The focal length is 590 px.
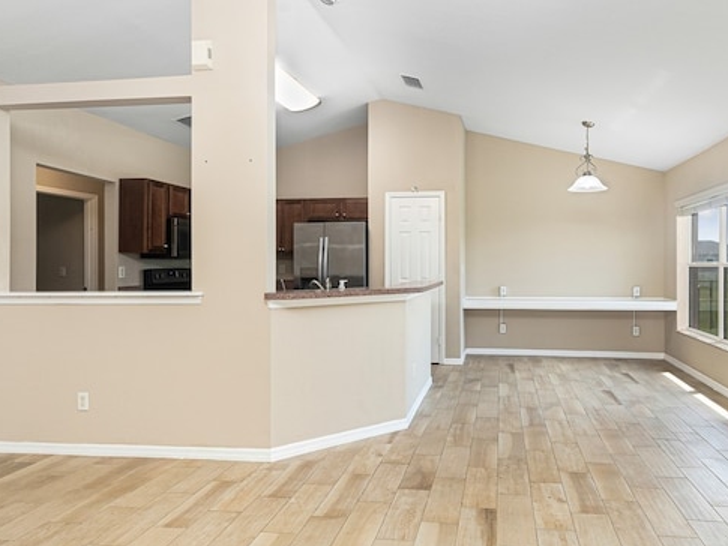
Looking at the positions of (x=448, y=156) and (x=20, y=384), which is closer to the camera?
(x=20, y=384)

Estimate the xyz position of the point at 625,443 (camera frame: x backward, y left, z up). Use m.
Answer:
(-3.89, -1.72, -1.12)

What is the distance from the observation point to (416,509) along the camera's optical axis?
288 cm

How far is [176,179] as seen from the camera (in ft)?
23.7

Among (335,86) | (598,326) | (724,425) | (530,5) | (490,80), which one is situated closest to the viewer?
(530,5)

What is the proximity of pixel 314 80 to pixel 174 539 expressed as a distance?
4535mm

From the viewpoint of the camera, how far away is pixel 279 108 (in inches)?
259

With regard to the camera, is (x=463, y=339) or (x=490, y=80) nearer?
(x=490, y=80)

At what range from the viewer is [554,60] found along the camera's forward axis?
4347 millimetres

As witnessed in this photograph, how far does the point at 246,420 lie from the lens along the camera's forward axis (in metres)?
3.62

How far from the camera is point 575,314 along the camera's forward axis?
24.1 feet

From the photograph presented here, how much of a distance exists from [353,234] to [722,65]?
4125 mm

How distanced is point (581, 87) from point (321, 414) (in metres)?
3.35

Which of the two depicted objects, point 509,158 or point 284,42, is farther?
point 509,158

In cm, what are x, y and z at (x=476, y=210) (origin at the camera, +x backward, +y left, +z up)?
(-753, -145, 80)

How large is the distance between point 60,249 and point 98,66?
9.22 feet

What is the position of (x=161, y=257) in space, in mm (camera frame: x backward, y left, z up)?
(-6896, 2353, 186)

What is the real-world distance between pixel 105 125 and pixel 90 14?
2090 mm

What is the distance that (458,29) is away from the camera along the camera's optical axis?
4.10 meters

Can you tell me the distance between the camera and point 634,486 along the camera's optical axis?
10.3 feet

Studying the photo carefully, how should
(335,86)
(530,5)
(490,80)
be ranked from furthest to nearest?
(335,86)
(490,80)
(530,5)

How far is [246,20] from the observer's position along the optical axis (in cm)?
361

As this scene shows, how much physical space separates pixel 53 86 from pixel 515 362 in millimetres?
5515
